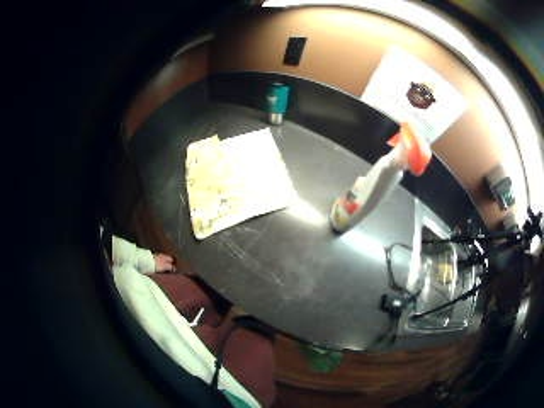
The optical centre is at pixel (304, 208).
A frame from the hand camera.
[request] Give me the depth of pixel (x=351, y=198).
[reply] 25.6 centimetres.
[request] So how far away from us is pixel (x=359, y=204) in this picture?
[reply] 23.5 centimetres.
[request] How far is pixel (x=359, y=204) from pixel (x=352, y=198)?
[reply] 2.3 centimetres.
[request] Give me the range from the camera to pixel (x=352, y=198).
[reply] 25.1 centimetres.
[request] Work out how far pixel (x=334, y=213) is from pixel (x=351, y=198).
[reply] 8.7 centimetres.
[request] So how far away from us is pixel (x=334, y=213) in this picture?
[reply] 33.4 centimetres.
